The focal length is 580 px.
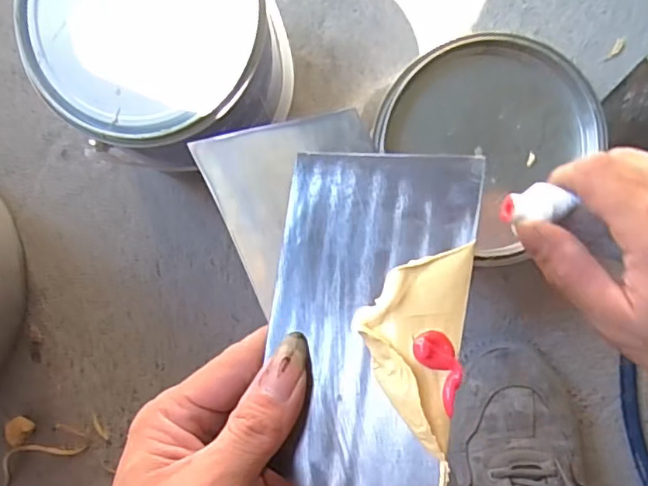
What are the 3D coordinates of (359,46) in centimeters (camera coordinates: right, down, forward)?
(2.9, -16.3, 50.6)

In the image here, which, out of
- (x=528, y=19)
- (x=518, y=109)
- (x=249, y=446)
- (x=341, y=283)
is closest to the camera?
(x=249, y=446)

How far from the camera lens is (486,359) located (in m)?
0.463

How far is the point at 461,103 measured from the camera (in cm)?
41.1

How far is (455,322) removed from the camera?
21.0cm

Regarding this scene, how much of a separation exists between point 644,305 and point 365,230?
0.405ft

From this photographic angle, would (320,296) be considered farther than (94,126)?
No

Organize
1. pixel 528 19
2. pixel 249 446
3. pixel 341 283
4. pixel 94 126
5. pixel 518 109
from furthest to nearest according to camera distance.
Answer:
1. pixel 528 19
2. pixel 518 109
3. pixel 94 126
4. pixel 341 283
5. pixel 249 446

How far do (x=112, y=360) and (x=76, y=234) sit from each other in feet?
0.386

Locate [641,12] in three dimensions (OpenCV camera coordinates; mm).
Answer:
(252, -182, 496)

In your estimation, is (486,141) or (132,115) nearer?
(132,115)

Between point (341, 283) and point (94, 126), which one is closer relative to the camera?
point (341, 283)

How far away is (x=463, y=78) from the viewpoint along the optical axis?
1.339 feet

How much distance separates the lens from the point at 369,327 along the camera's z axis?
8.23 inches

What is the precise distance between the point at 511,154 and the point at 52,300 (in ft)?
1.320

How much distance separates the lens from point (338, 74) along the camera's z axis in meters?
0.505

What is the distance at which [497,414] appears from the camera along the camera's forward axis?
0.446m

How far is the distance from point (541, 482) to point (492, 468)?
35 millimetres

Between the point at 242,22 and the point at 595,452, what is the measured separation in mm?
438

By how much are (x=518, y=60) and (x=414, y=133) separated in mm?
83

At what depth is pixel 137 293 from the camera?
508 millimetres

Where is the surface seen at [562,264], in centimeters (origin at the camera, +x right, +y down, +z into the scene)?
(10.8, 1.0, 27.3)

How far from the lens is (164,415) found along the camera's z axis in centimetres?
22.3
